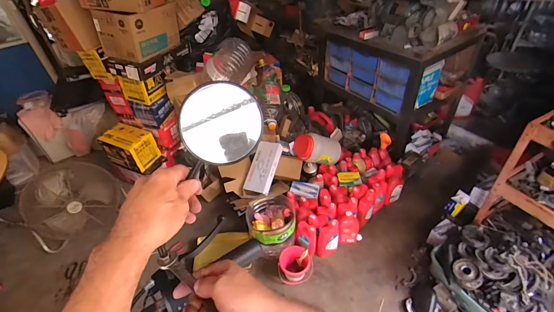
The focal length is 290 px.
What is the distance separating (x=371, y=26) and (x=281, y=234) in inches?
51.66

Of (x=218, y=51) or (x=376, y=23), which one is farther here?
(x=218, y=51)

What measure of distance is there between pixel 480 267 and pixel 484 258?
44mm

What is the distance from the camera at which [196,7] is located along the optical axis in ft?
6.68

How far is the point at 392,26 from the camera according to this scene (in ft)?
5.17

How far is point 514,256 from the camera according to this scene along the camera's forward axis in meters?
1.27

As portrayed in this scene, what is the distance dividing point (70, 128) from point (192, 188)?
2462mm

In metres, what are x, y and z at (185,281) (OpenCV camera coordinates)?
(-0.121, 0.166, 0.383)

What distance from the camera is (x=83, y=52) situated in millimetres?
1802

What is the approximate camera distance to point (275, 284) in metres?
1.48

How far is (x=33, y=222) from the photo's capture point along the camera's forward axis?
1.65m

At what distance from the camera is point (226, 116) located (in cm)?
132.2

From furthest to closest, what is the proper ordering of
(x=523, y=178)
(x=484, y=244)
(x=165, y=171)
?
1. (x=523, y=178)
2. (x=484, y=244)
3. (x=165, y=171)

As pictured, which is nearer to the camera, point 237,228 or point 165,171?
point 165,171

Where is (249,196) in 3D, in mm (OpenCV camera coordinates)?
(-165, 243, 1728)

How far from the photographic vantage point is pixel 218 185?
195.3 cm

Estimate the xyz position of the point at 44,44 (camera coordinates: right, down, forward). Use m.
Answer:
(-1.783, -0.854, 2.140)

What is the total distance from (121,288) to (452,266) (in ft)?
4.99

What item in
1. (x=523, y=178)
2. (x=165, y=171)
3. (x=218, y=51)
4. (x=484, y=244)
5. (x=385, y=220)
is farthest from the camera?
(x=218, y=51)

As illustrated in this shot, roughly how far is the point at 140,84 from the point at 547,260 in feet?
8.12

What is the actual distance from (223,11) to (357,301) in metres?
2.14

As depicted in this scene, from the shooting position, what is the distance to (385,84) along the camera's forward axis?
1.85 m
